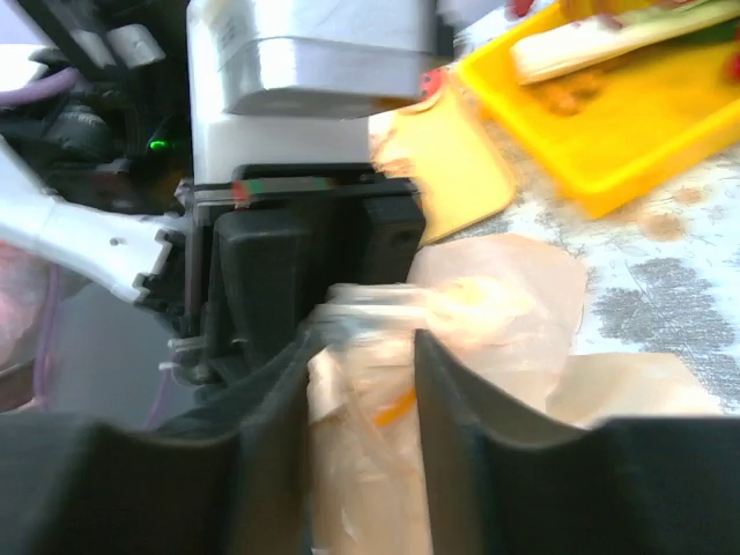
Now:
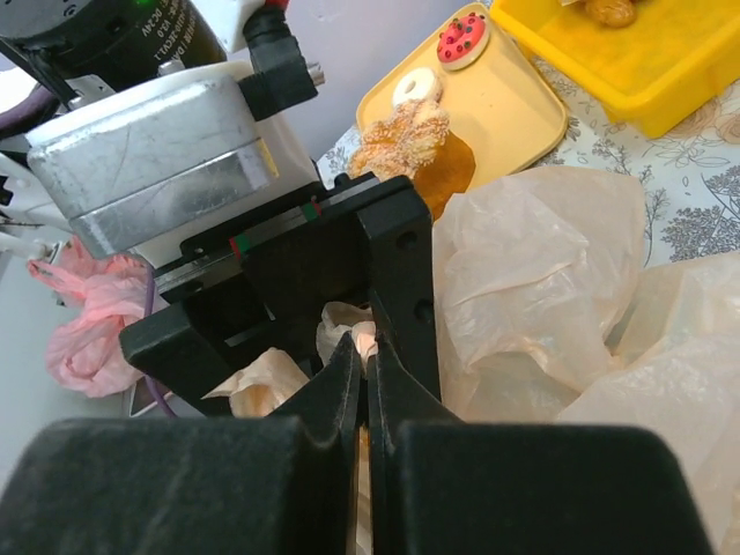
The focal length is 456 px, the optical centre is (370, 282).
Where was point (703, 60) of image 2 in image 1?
[642, 168]
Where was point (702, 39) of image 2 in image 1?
[628, 145]
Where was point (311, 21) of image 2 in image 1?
hidden
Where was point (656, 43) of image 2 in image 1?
[592, 138]
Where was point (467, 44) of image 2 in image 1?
[425, 92]
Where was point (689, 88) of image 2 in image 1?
[626, 187]
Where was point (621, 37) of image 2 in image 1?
[564, 124]
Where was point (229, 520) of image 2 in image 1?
on the gripper
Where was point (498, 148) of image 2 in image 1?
[447, 198]
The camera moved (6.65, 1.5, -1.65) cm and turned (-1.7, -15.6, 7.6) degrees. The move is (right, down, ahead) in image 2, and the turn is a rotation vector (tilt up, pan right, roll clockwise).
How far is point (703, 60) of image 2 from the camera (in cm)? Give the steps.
Same point in image 1: (642, 168)
Lens distortion: small
Corrected for the turn = (642, 168) rotated by (1.7, 15.6, -7.6) degrees = (828, 71)
Shift in x = 828 - 703 = 125 px
Pixels from centre = 828 - 370 = 458 px
Depth = (focal length × move right - pixels from centre × move ahead) / shift = (456 × 6.65 - 458 × (-1.65)) / 125 = (3032.4 - (-755.7)) / 125 = 3788.1 / 125 = 30.3 cm
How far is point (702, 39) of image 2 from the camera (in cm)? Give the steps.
Same point in image 1: (628, 145)
Lens distortion: small
Corrected for the turn = (628, 145) rotated by (1.7, 15.6, -7.6) degrees = (803, 47)
Shift in x = 803 - 702 = 101 px
Pixels from centre = 803 - 370 = 433 px
Depth = (focal length × move right - pixels from centre × move ahead) / shift = (456 × 6.65 - 433 × (-1.65)) / 101 = (3032.4 - (-714.45)) / 101 = 3746.85 / 101 = 37.1 cm
